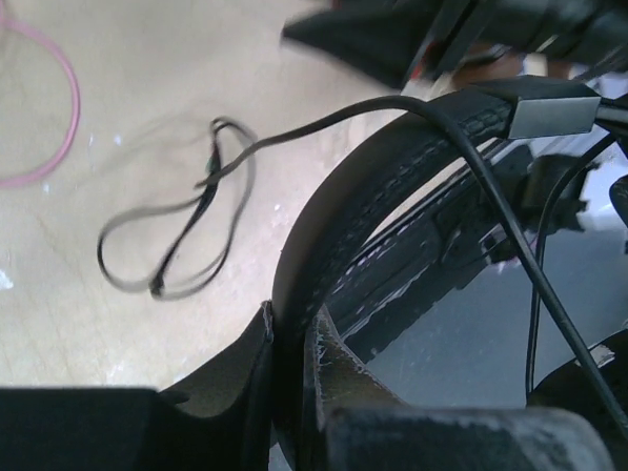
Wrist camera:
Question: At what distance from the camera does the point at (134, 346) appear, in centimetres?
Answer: 42.8 centimetres

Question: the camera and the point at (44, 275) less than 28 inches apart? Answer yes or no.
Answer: yes

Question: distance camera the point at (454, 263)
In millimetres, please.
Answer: 592 millimetres

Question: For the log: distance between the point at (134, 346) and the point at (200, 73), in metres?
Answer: 0.268 metres

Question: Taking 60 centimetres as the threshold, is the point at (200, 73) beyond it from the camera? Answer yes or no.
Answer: no

